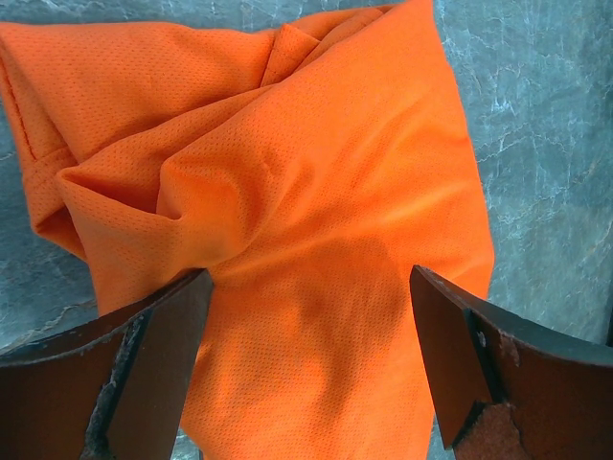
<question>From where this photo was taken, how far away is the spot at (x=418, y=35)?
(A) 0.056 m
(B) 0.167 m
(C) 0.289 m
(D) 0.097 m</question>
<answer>B</answer>
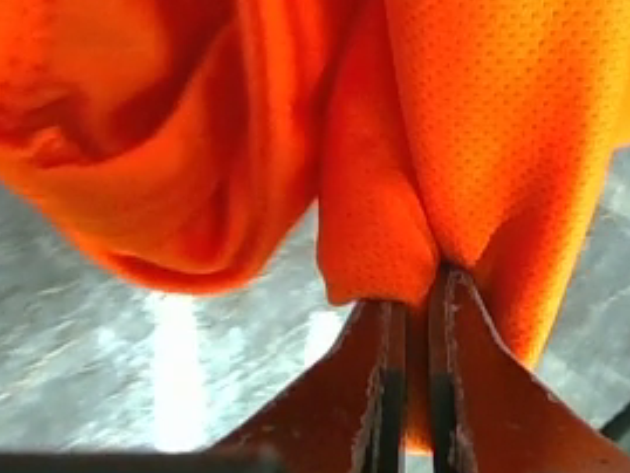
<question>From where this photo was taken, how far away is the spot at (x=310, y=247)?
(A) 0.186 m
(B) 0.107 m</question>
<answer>A</answer>
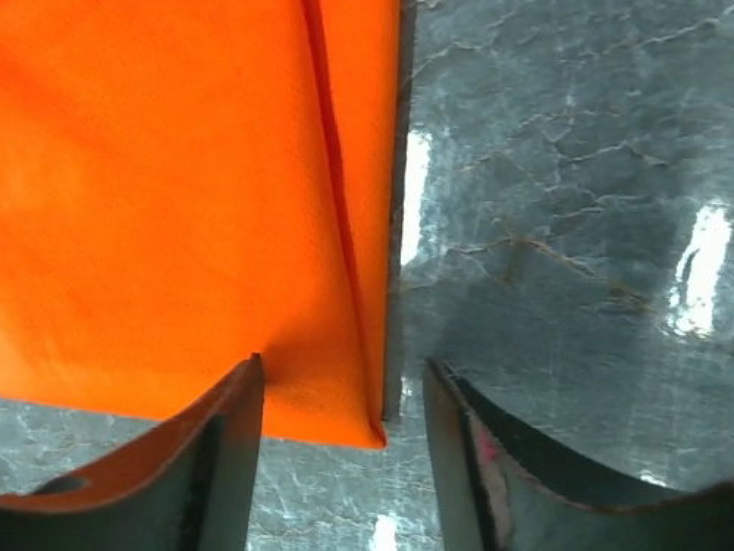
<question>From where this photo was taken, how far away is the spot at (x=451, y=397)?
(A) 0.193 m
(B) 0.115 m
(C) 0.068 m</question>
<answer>B</answer>
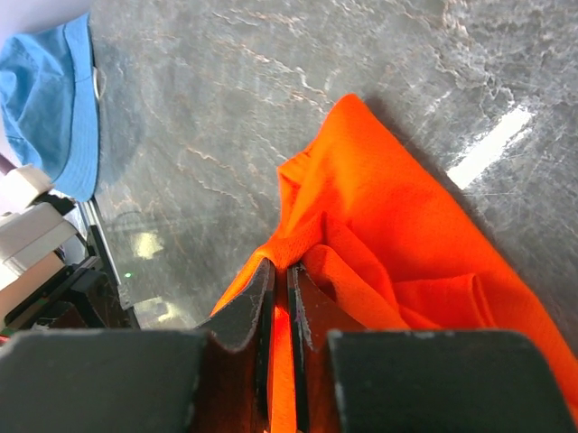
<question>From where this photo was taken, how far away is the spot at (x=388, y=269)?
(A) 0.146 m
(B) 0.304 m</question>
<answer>A</answer>
